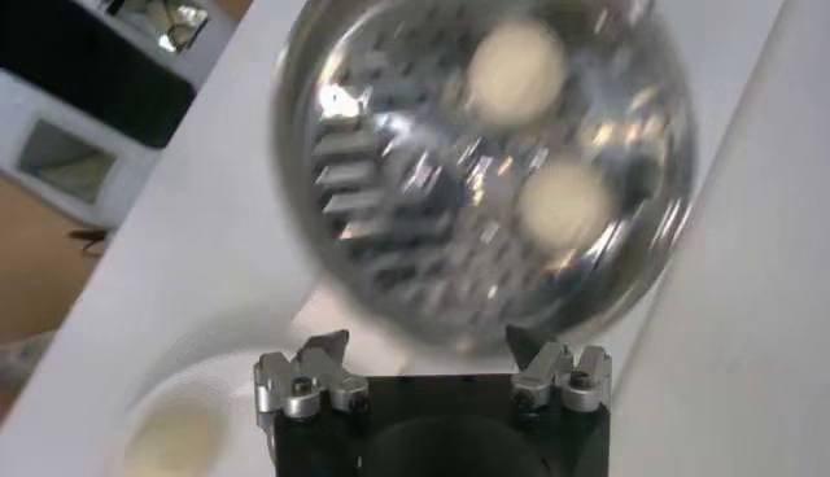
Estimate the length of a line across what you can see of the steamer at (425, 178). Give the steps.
Real size ≈ 29.1 cm
Edge pixels: (280, 178), (693, 178)
Size in pixels = 693 - 280 = 413 px
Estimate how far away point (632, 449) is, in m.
0.524
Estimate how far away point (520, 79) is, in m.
0.331
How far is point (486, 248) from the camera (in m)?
0.353
